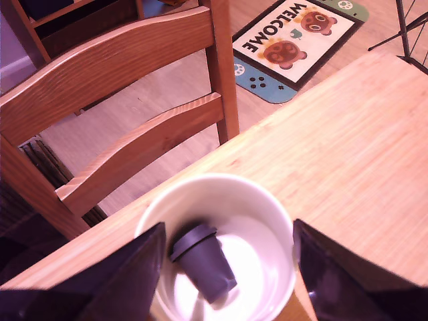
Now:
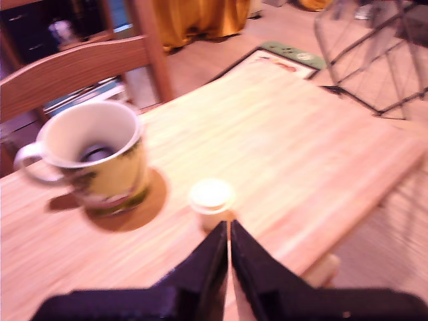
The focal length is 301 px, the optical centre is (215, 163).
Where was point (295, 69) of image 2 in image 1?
[336, 21]
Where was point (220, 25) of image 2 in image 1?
out of view
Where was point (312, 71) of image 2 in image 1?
[355, 23]
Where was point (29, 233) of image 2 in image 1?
out of view
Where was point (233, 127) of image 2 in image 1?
[363, 169]
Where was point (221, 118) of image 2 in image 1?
[342, 152]
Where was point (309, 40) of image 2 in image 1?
out of view
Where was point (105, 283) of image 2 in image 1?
out of view
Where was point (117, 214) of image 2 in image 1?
out of view
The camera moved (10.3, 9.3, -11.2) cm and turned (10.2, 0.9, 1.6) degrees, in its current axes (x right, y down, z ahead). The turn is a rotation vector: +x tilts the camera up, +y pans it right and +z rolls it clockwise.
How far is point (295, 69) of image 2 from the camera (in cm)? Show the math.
Same point in image 1: (336, 21)
Lens distortion: small
Corrected for the turn = (336, 21) rotated by (-10.2, -0.9, -1.6) degrees = (320, 80)
Disparity in x = 320 − 295 = 25 px
Pixels from centre = 320 − 215 = 105 px
Depth = (focal length × move right − pixels from centre × move ahead) ÷ disparity = (301 × 10.3 − 105 × (-11.2)) ÷ 25 = (3100.3 − (-1176)) ÷ 25 = 4276.3 ÷ 25 = 171.1 cm
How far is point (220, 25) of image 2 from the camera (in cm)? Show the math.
Same point in image 1: out of view, so can't triangulate
Estimated depth ≈ 188.1 cm
